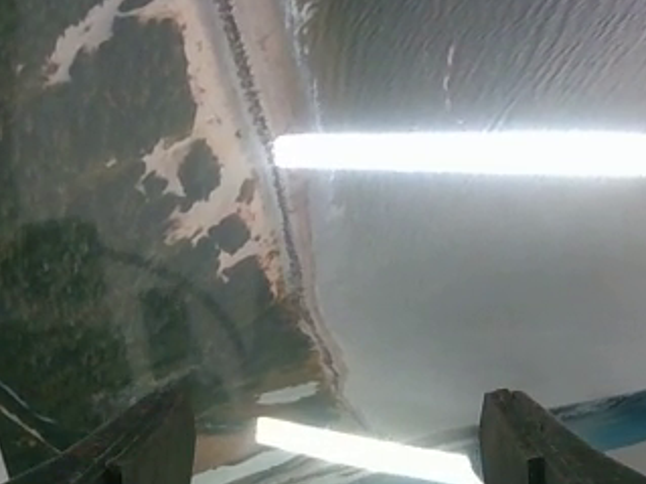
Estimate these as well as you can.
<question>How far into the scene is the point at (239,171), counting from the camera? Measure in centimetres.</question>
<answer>22.4 cm.</answer>
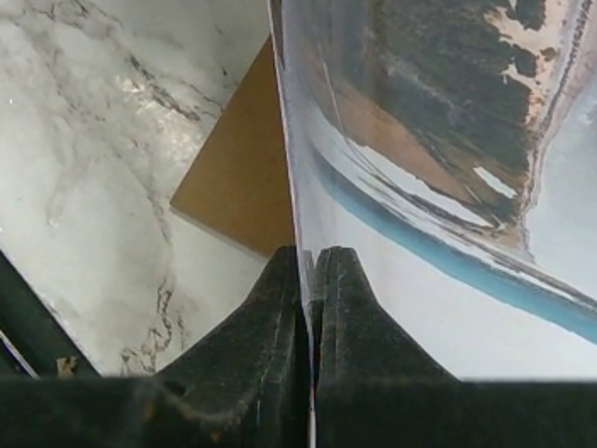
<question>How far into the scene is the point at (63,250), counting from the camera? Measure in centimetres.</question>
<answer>20.8 cm.</answer>
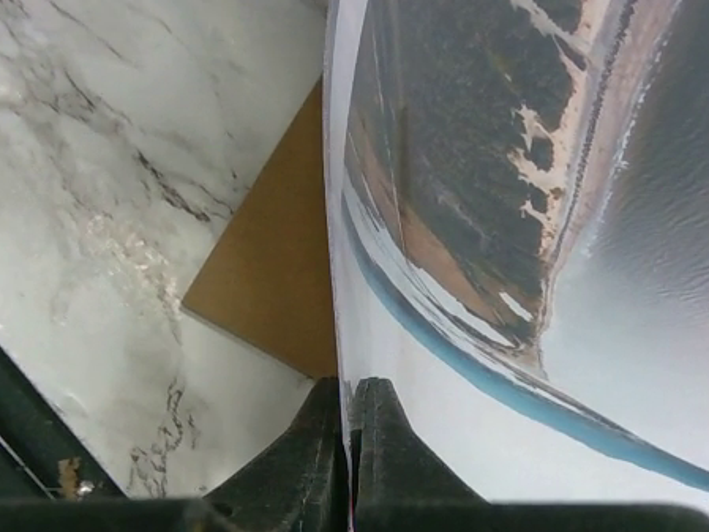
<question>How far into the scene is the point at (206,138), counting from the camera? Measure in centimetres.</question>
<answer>21.6 cm.</answer>
